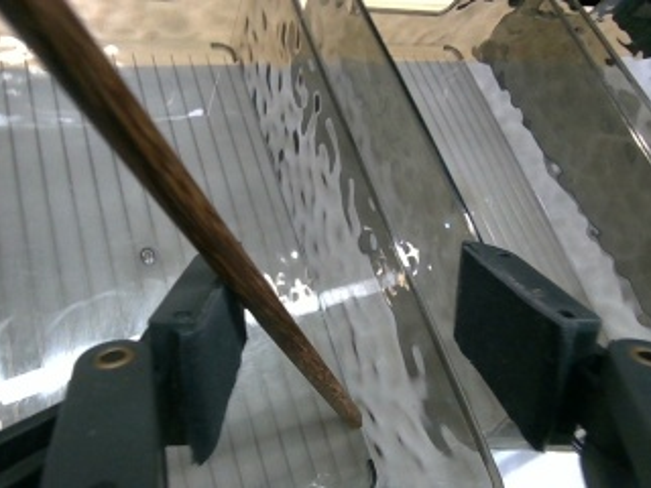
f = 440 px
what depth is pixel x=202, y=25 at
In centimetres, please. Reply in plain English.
Measured from the camera, pixel x=202, y=25 is 24.6 cm away.
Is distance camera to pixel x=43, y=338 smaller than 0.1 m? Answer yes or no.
No.
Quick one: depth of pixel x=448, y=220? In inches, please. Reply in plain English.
The estimated depth of pixel x=448, y=220 from the camera is 7.3 in.
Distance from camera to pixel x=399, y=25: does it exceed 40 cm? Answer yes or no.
No.
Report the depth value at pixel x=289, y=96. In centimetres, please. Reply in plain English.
Measured from the camera, pixel x=289, y=96 is 21.1 cm away.
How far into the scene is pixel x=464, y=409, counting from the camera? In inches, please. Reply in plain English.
The camera sees pixel x=464, y=409 at a depth of 5.6 in.
